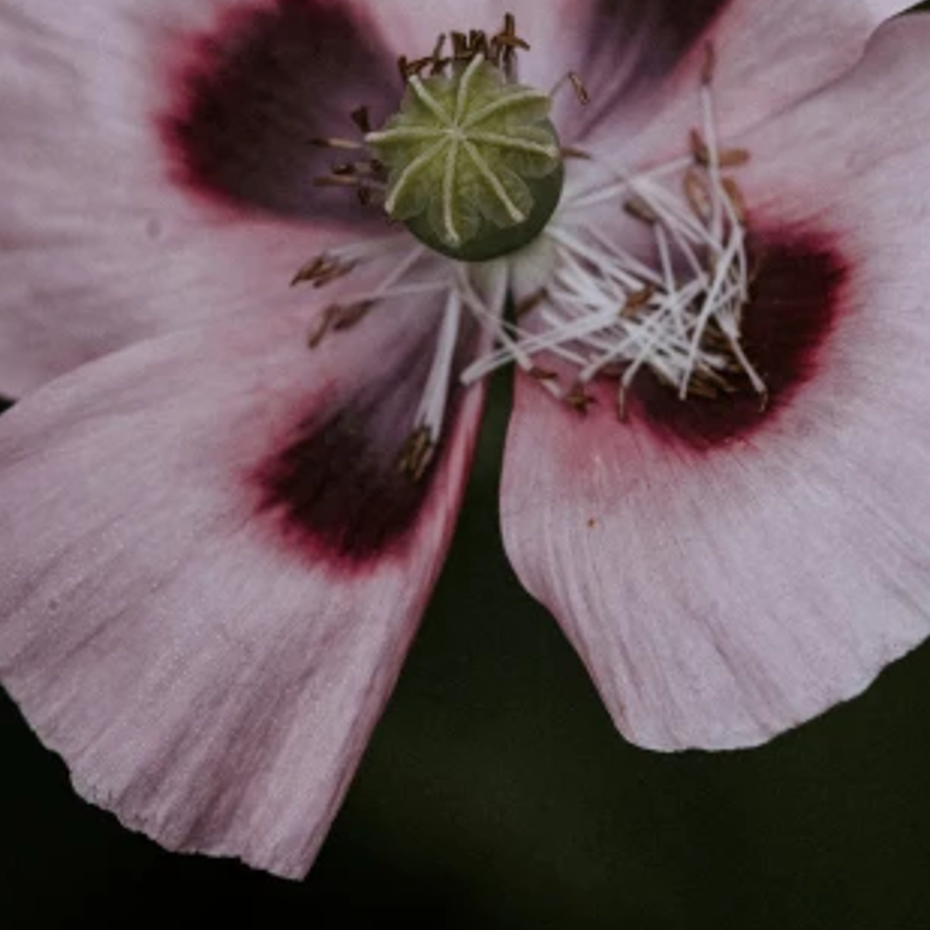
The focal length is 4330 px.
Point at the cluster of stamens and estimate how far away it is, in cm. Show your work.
Position in the image: (564, 263)
Endpoints: (323, 179), (744, 311)
Apparent size = √((744 - 323)² + (311 - 179)²) = 441 px
Physical size ≈ 3.8 cm
Distance from the camera = focal length · physical size / apparent size = 4330 · 3.8 / 441 = 37.3 cm
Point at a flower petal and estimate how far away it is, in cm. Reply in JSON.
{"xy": [865, 377], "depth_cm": 35.0}
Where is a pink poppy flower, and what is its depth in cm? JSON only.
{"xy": [669, 299], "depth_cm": 36.8}
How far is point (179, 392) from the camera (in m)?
0.360
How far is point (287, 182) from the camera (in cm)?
38.3
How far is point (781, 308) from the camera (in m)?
0.368
